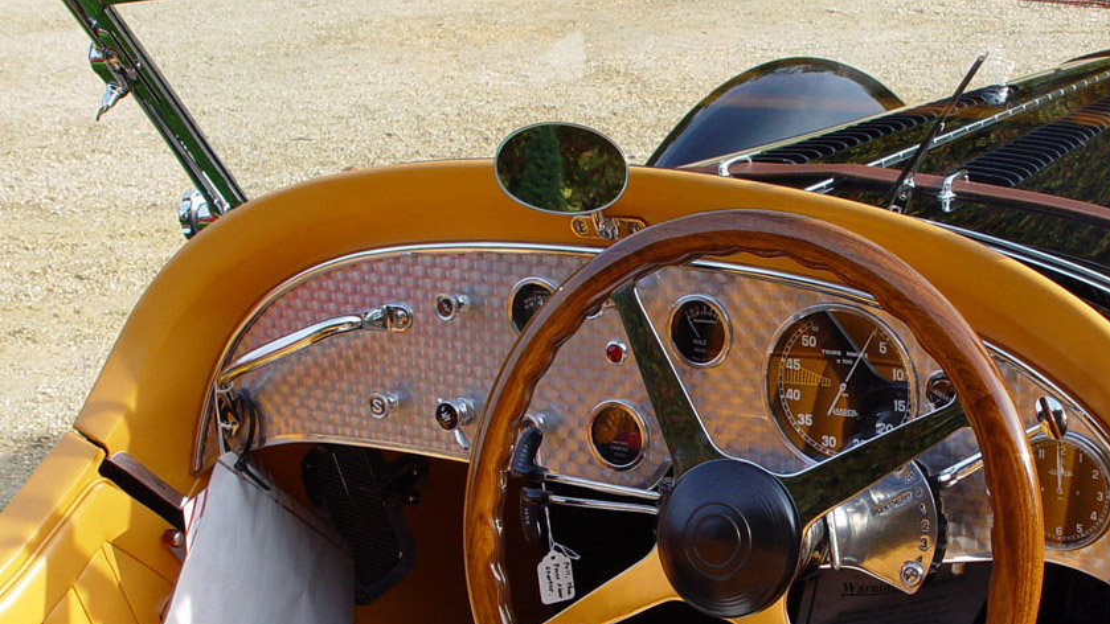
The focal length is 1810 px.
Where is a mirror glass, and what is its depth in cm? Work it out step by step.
Pixel: (561, 168)
Endpoints: (495, 160), (626, 177)
Size in the image = sqrt((626 - 495)**2 + (177 - 160)**2) = 132 px
True size ~ 10.1 cm
Depth = focal length * true size / size in the image = 1810 * 10.1 / 132 = 138.5 cm
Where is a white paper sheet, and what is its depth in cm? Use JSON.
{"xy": [258, 623], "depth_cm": 170.1}
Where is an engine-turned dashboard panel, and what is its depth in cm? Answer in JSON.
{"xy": [602, 413], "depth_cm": 152.3}
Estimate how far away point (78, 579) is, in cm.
155.5
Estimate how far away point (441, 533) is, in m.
1.944
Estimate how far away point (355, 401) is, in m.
1.650
